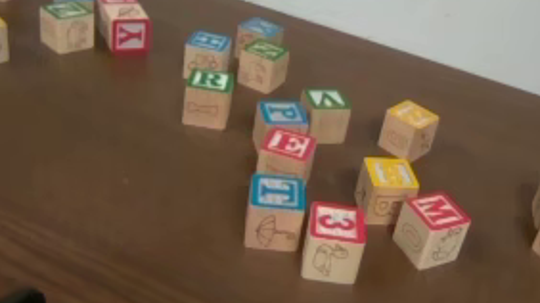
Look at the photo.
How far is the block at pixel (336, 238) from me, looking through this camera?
328 mm.
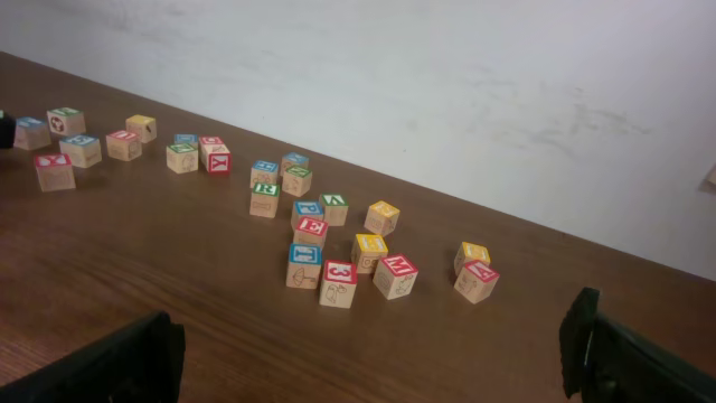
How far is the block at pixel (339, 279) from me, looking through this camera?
329 mm.
